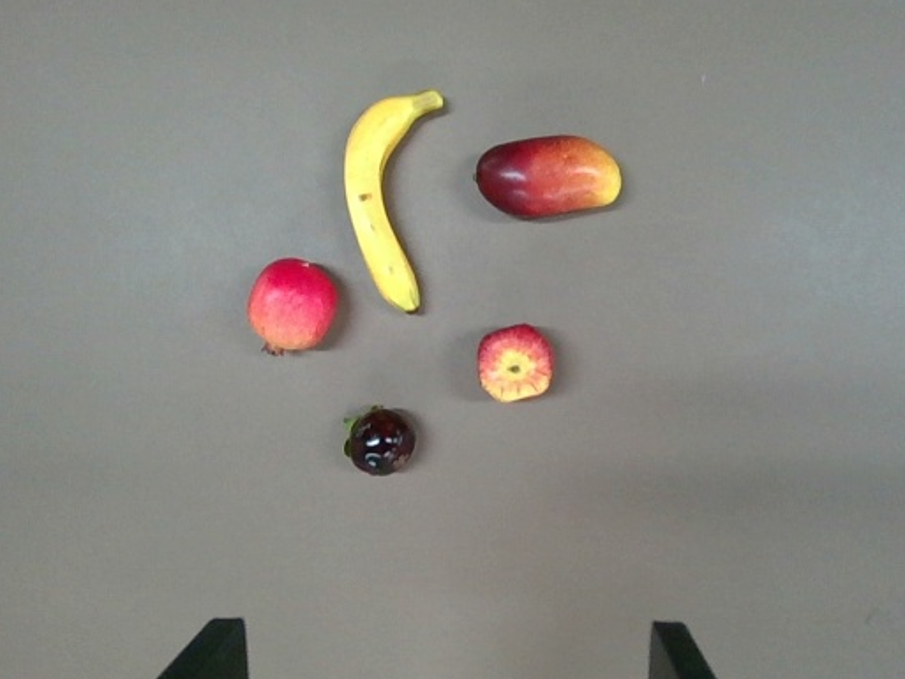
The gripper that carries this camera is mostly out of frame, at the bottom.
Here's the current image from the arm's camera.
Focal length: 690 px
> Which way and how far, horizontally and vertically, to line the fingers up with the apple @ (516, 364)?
31 millimeters to the right, 55 millimeters up.
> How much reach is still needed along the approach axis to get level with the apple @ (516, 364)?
Roughly 418 millimeters.
